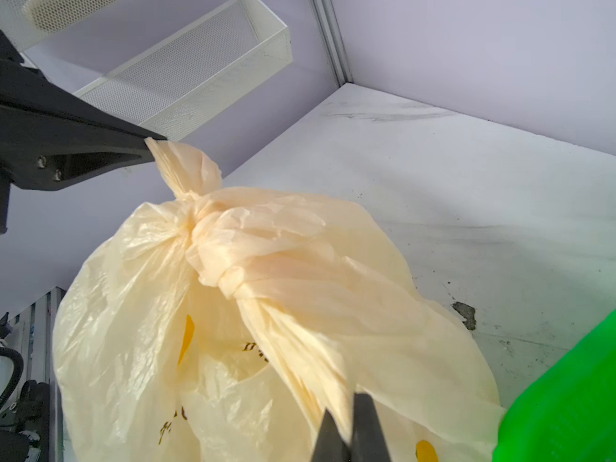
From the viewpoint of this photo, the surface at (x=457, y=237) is 36.5 centimetres away.
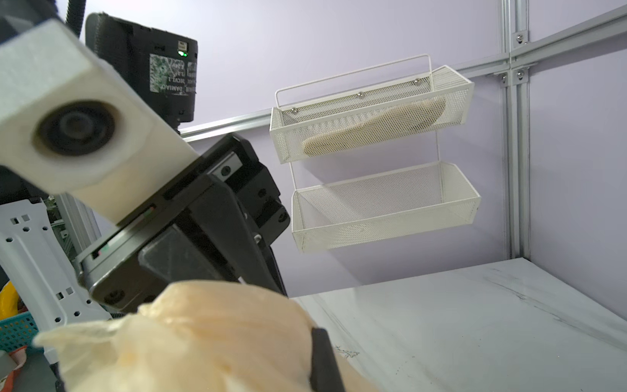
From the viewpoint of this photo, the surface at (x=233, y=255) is 11.2 centimetres away.
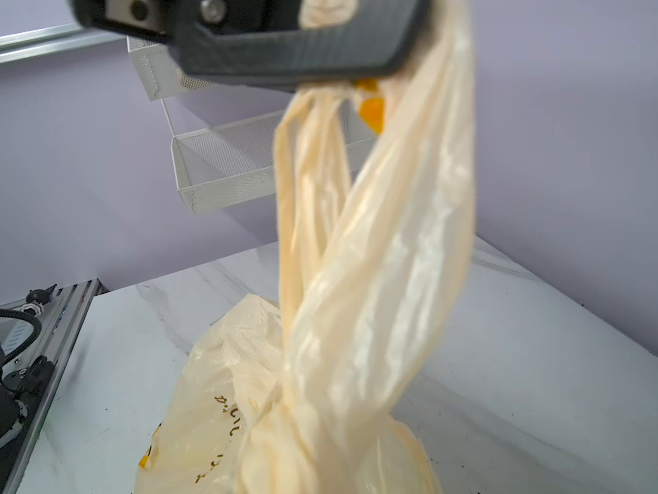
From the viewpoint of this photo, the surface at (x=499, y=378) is 39.4 centimetres away.
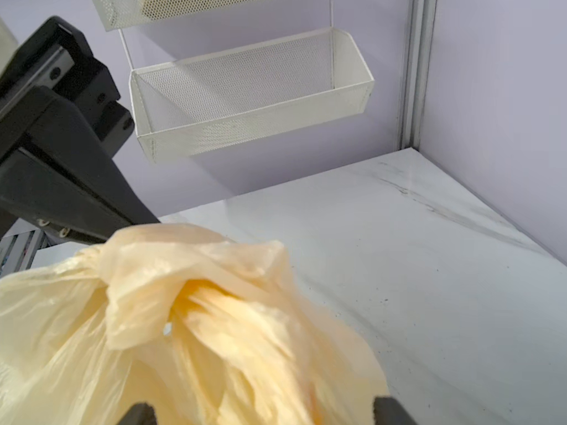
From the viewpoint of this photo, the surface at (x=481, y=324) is 42.6 centimetres away.
